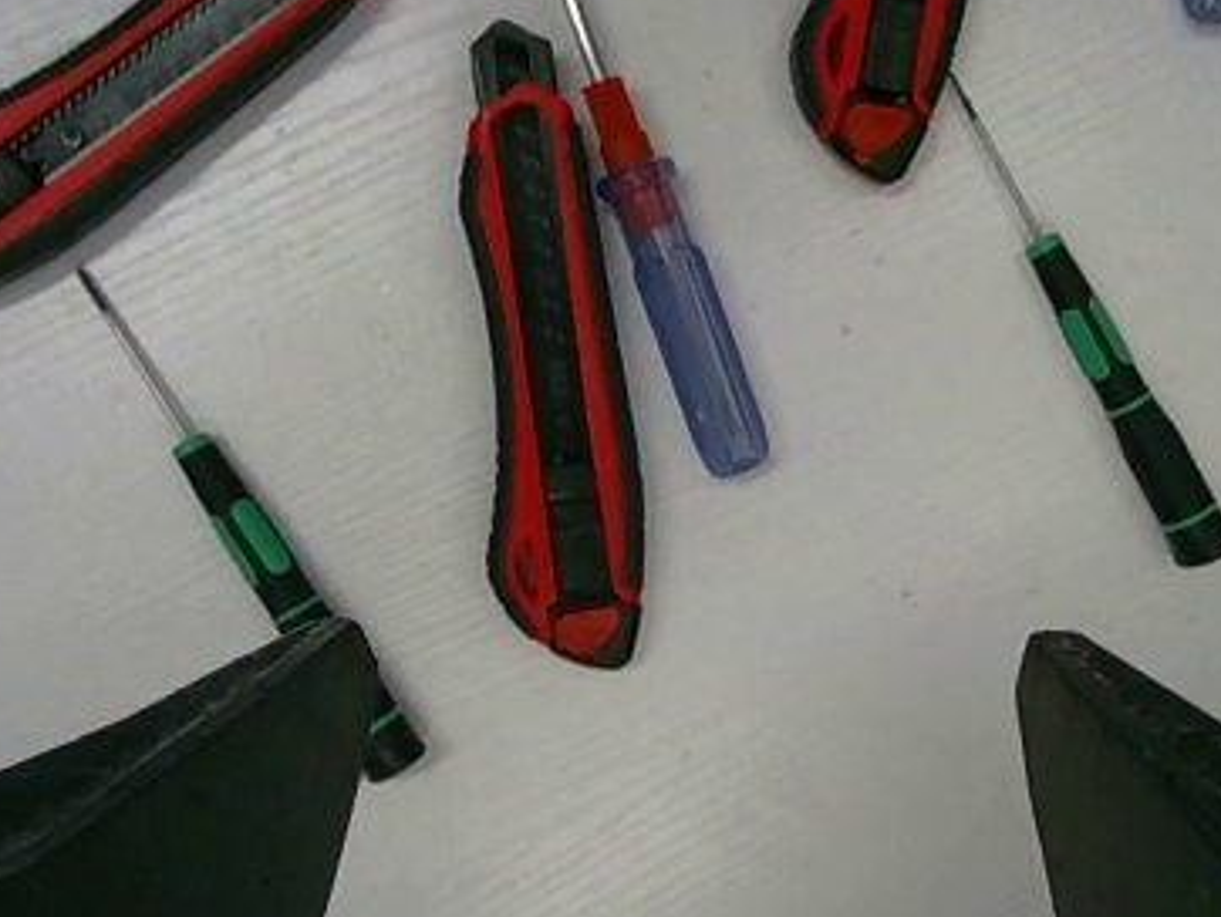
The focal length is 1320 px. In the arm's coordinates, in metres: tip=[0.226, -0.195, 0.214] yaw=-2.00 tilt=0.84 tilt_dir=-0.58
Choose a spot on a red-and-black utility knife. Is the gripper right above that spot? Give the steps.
Red-and-black utility knife: pixel (558, 386)
Spot straight below the gripper: (602, 532)
Gap right in the picture ≈ -0.011 m
Gap up in the picture ≈ 0.036 m
Picture right, in the arm's axes = (cos(yaw), sin(yaw)) = (cos(-2.00), sin(-2.00)) = (-0.416, -0.909)
Picture up, in the arm's axes = (-sin(yaw), cos(yaw)) = (0.909, -0.416)
Move = gap right * picture right + gap up * picture up = -0.011 * (-0.416, -0.909) + 0.036 * (0.909, -0.416) = (0.037, -0.005) m
New position = tip + move = (0.226, -0.195) + (0.037, -0.005) = (0.263, -0.200) m
Length of the move = sqrt(0.037^2 + (-0.005)^2) = 0.037 m
Lined up (within 0.02 m)? 0.037 >= 0.02, so no
